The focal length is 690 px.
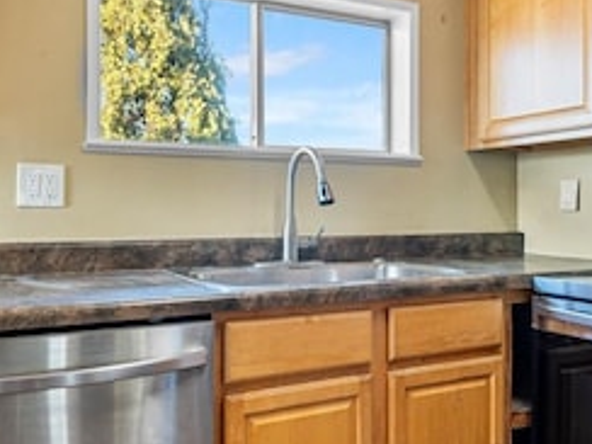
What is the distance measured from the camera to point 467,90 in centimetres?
284

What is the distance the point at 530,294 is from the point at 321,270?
0.70 metres

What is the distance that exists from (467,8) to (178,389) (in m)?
2.04

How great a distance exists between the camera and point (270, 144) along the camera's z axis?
2.48m

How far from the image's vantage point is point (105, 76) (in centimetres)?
224

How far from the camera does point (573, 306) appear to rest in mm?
1918

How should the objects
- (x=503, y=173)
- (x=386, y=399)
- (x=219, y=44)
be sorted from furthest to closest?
(x=503, y=173) → (x=219, y=44) → (x=386, y=399)

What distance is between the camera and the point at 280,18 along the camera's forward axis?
253 cm

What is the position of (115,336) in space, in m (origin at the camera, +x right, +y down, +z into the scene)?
(-0.38, 0.24, 1.47)

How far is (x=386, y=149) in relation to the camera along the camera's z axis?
2751 mm

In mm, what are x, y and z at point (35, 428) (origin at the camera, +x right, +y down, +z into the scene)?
(-516, 408, 1400)

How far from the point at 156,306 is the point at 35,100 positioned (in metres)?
0.88

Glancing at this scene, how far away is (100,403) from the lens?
1.46 m

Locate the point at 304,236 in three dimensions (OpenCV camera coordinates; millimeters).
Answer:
(33, 49, 2463)

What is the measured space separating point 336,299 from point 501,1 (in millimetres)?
1560

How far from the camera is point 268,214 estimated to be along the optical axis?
2418mm

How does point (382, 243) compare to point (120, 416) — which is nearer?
point (120, 416)

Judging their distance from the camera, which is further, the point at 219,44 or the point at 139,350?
the point at 219,44

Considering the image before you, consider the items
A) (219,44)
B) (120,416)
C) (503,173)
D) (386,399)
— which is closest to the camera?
(120,416)

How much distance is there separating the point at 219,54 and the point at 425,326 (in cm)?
120

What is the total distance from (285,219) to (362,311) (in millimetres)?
708

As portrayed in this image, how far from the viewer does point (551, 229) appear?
2803 millimetres

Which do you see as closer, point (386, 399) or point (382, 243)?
point (386, 399)
